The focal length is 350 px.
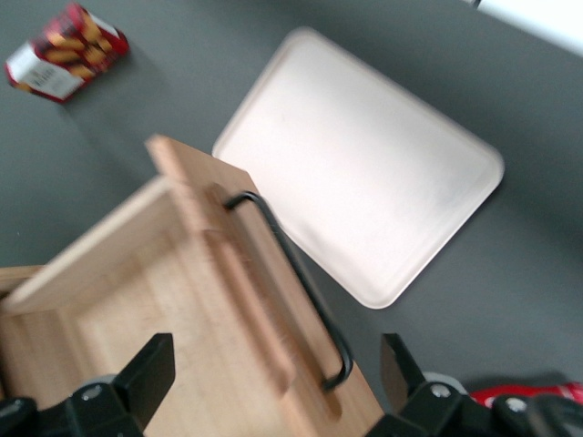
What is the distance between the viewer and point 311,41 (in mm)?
527

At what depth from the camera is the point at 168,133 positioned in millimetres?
618

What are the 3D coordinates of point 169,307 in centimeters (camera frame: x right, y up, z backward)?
(-12.7, -8.9, -35.2)

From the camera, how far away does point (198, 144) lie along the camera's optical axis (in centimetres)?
59.6

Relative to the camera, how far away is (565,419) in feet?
0.28

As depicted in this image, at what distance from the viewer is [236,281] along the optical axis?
21.0 cm

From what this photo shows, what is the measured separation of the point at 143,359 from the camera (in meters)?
0.12

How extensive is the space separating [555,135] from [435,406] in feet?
1.49

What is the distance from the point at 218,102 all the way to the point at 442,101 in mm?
348

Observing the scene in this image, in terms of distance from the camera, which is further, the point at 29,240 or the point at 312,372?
the point at 29,240

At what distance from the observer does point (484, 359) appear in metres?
0.44

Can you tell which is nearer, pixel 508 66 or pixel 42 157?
pixel 508 66

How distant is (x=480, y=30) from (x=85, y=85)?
27.53 inches

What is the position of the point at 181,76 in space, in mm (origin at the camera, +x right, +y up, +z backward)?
(-199, 250, -610)

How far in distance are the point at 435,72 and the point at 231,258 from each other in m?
0.40

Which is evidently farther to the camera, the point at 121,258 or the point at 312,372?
the point at 121,258

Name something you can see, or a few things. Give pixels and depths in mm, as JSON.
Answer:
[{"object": "handle", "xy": [298, 270], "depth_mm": 255}]

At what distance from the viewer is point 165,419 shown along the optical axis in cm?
34.8
